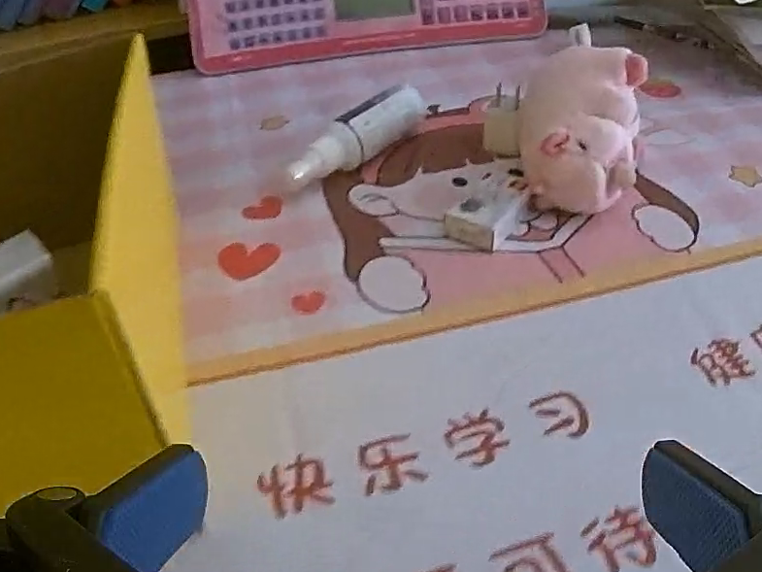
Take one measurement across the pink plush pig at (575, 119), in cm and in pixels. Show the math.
Physical size ≈ 7.0 cm
Endpoints: (519, 113), (638, 127)
Size in pixels = √((638 − 519)² + (127 − 113)²) = 120 px
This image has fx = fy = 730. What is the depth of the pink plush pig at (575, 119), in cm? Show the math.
Distance = focal length × physical size / size in pixels = 730 × 7.0 / 120 = 42.6 cm
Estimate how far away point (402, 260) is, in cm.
38.5
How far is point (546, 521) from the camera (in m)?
0.260
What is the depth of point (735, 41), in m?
0.606
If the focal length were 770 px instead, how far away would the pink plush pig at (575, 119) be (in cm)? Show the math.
Distance = focal length × physical size / size in pixels = 770 × 7.0 / 120 = 44.9 cm
